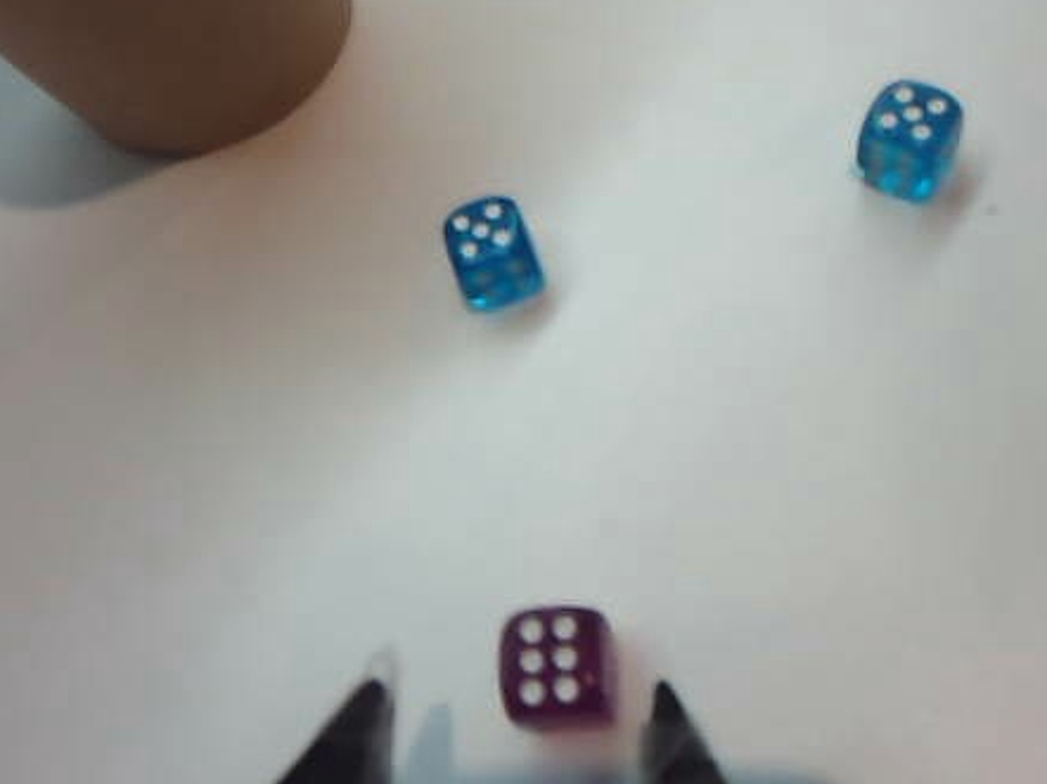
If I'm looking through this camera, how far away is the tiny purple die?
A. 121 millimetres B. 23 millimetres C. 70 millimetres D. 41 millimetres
A
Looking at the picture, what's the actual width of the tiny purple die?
13 millimetres
